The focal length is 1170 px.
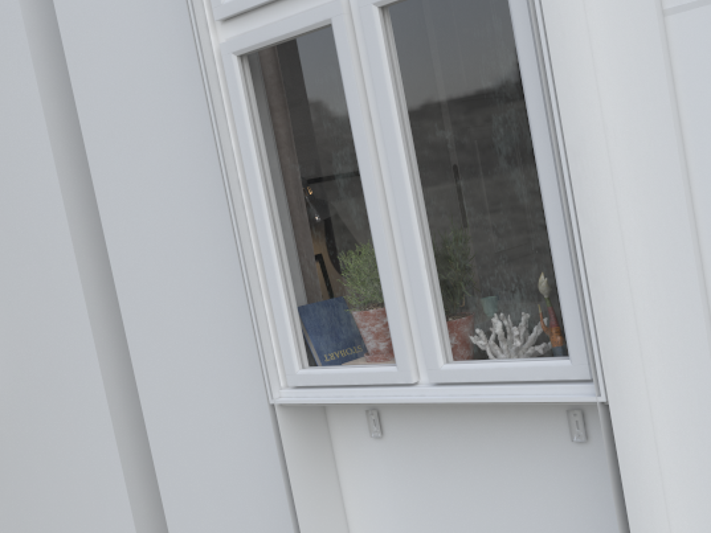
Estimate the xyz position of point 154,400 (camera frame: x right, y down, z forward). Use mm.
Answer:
(-664, 443, 3882)

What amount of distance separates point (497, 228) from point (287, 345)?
2.60 ft

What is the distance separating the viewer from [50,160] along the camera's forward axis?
405 cm

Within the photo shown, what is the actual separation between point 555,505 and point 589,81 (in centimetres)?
101

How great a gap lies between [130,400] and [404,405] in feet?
5.27

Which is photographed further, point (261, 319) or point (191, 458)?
point (191, 458)

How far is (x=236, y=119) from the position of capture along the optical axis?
3113mm

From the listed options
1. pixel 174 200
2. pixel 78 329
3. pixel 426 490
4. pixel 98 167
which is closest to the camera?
pixel 426 490

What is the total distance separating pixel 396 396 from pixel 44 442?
6.84ft

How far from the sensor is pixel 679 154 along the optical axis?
7.70 ft

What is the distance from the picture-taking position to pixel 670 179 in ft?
7.75

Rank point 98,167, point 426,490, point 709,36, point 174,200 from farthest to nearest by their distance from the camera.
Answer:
point 98,167 > point 174,200 > point 426,490 > point 709,36

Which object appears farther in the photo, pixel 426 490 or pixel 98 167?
pixel 98 167

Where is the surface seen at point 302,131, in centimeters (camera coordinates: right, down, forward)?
(-13, -34, 298)

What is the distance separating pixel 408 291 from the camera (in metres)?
2.81

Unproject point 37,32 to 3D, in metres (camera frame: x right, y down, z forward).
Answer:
(-1.07, -0.79, 4.05)

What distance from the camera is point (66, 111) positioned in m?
4.09

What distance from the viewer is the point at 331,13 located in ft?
9.18

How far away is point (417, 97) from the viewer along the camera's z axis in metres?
2.69

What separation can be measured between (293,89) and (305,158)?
0.57 feet

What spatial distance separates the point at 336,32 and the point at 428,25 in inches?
10.5

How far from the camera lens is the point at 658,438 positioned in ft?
8.16

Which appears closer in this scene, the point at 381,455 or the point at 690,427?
the point at 690,427
